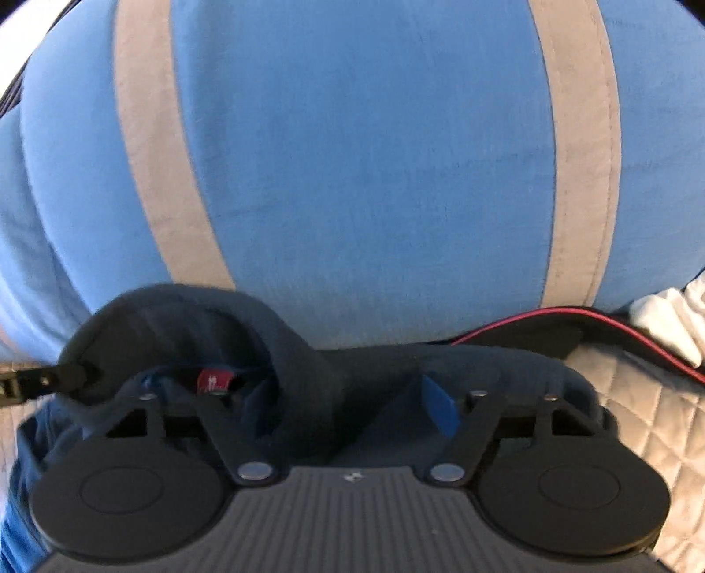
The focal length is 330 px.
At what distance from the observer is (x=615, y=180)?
12.1cm

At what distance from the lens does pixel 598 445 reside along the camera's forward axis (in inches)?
2.14

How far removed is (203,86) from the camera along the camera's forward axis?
129 mm

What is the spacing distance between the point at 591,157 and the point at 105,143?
0.927ft

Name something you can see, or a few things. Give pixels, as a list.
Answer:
- red label (216, 379)
- dark navy garment (375, 375)

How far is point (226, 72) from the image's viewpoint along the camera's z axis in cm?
12.4

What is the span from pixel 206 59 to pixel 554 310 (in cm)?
23.4

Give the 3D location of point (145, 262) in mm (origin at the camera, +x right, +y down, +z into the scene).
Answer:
(-142, -26, 192)

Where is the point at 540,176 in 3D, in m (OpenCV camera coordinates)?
(0.089, -0.058, 0.130)

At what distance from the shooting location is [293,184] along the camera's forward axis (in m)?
0.151

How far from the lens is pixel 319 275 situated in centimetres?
17.7

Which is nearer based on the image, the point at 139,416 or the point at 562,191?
the point at 139,416

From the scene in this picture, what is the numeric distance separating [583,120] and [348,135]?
0.115 m

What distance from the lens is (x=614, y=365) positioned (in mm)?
173

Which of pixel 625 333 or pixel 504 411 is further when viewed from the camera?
pixel 625 333

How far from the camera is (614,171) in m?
0.119

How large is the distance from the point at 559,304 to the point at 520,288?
0.102 feet

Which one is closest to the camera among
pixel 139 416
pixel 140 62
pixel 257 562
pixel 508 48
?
pixel 257 562
